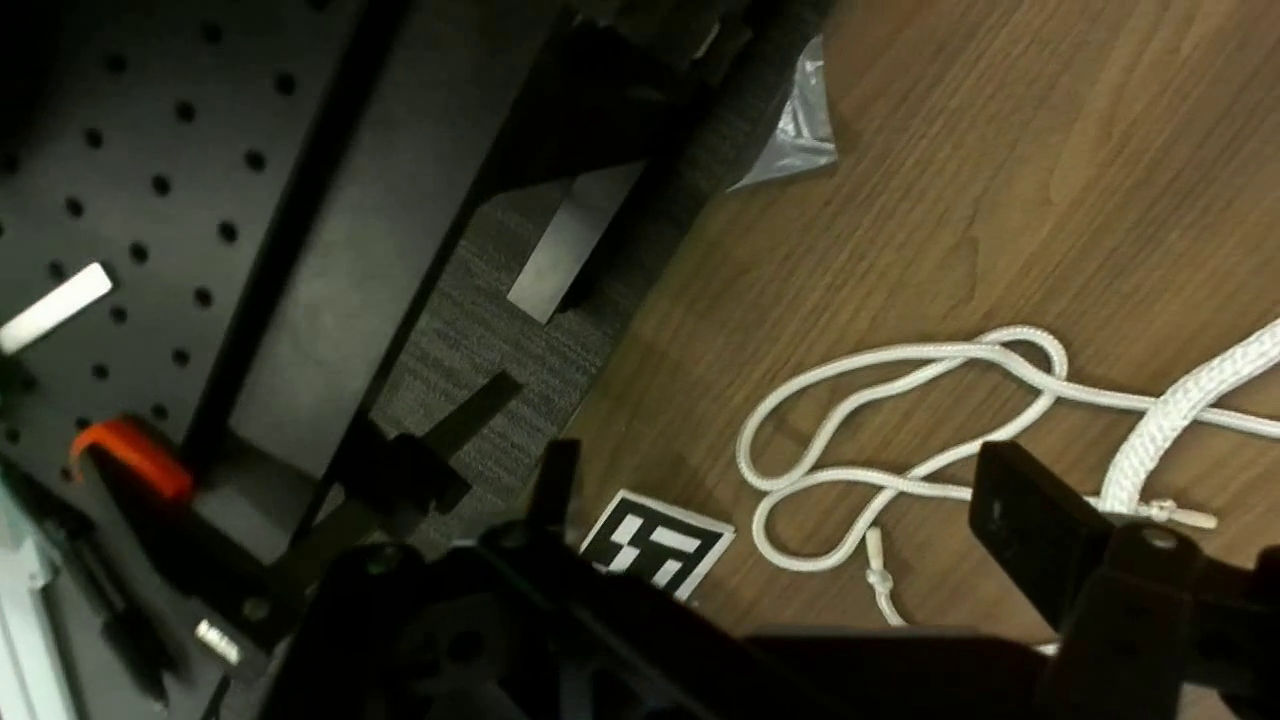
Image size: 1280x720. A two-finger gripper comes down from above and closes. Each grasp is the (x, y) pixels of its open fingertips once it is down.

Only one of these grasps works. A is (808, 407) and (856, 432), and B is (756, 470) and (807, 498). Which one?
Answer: A

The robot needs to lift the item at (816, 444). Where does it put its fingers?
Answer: [[791, 422], [842, 453]]

